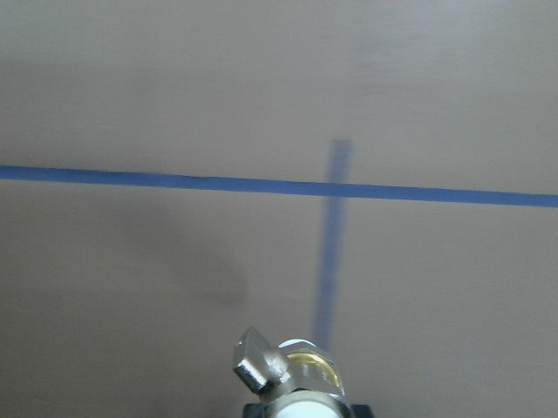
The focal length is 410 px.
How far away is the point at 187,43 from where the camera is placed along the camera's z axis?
0.300 metres

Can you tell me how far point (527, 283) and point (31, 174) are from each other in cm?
37.8

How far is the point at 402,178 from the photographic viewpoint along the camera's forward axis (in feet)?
1.012

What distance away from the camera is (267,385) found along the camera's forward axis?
0.182 metres

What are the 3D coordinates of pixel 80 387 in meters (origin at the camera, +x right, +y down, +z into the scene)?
(-0.141, 0.125, 0.286)

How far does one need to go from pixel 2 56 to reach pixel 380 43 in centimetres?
27.8

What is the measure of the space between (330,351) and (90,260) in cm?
18.6

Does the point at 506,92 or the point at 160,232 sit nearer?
the point at 160,232

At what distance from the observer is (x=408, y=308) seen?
30.5 centimetres

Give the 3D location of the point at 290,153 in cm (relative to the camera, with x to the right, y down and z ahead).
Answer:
(0.9, -4.3, 30.3)

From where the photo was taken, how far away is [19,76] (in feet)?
0.953

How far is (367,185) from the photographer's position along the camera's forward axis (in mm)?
306

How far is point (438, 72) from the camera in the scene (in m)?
0.312

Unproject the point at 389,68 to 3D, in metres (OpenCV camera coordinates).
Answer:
(0.084, -0.109, 0.310)

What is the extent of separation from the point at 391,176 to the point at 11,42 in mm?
294

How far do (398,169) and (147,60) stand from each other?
0.203 meters

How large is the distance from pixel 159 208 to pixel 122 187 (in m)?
0.031

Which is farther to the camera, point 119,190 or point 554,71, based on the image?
point 554,71

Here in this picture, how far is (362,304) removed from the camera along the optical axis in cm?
30.3

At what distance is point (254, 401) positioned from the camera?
295 mm
